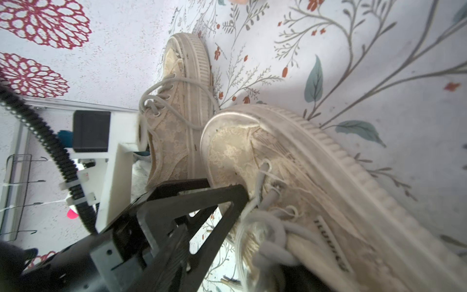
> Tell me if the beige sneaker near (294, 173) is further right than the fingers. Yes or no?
yes
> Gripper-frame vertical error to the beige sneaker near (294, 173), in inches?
0.9 up
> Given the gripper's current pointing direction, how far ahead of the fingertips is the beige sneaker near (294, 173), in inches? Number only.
1.0
